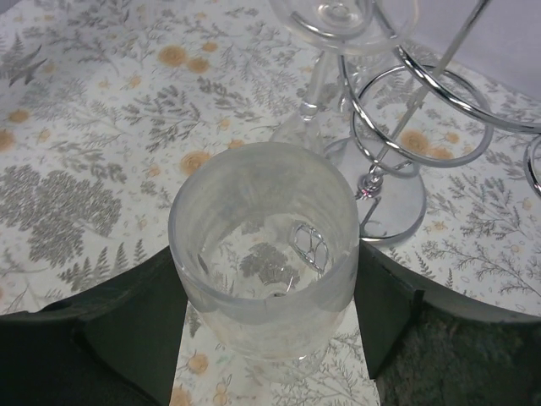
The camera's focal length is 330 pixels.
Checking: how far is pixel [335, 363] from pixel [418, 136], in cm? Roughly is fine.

31 cm

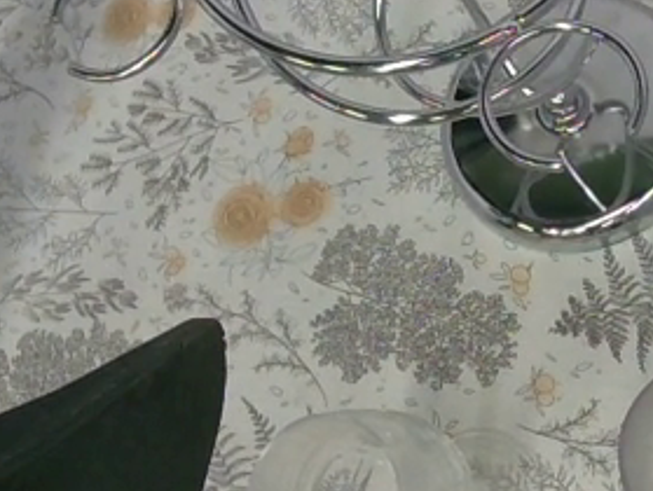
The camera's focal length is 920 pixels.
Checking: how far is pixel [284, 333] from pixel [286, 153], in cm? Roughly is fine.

11 cm

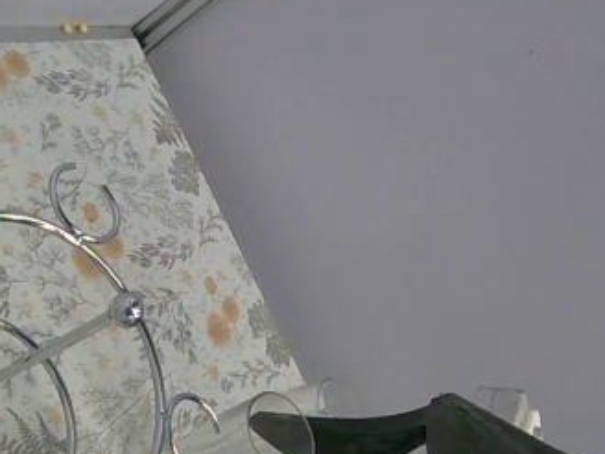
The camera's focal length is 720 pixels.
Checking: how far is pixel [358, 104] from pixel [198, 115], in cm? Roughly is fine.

22 cm

